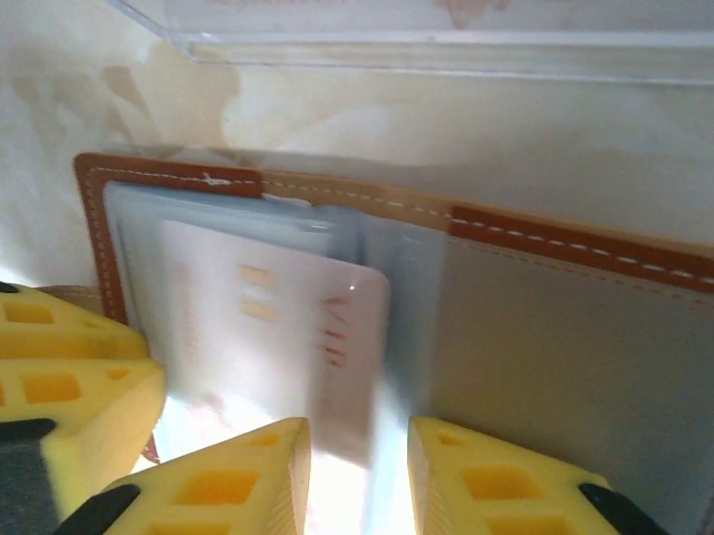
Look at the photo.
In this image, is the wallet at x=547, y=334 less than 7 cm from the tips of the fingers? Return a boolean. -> True
